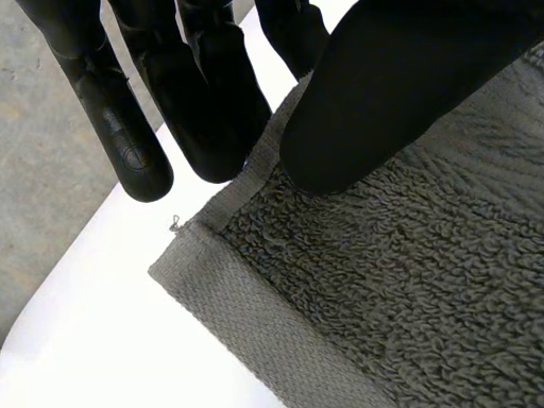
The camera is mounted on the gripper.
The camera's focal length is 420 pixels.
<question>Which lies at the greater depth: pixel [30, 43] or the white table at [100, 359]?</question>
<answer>Pixel [30, 43]</answer>
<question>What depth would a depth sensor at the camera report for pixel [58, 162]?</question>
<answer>About 19.5 inches</answer>
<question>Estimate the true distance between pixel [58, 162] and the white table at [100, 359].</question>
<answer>About 11.4 inches</answer>
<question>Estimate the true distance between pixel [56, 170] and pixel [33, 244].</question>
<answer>About 3.9 inches</answer>
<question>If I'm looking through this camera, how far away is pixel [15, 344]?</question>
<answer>About 18.4 inches</answer>
